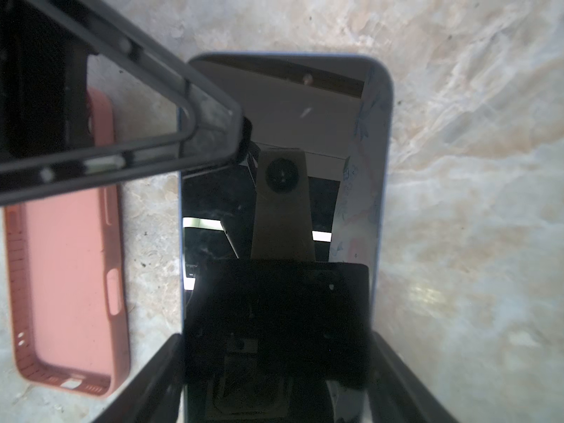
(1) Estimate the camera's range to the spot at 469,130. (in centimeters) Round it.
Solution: Roughly 9 cm from the viewpoint.
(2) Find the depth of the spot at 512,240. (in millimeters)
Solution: Roughly 87 mm from the viewpoint.
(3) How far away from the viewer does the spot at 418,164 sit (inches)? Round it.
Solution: 4 in or so.
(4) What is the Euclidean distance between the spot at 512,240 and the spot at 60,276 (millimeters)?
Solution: Just about 217 mm.
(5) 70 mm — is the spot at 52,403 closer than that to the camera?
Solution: No.
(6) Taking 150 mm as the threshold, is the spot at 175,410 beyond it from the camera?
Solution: No.
